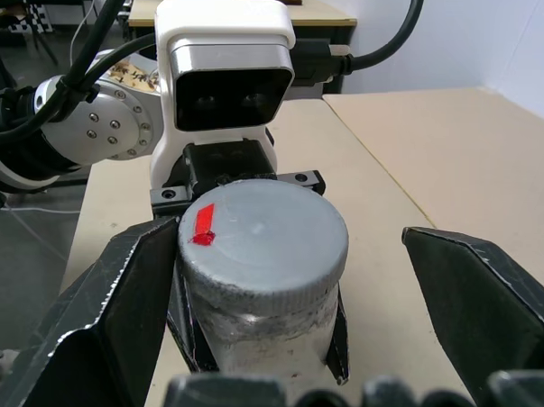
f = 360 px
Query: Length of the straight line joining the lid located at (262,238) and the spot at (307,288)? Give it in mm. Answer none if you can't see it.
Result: 18 mm
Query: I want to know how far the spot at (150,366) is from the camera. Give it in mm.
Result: 72 mm
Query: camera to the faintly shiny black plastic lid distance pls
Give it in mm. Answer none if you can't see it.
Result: none
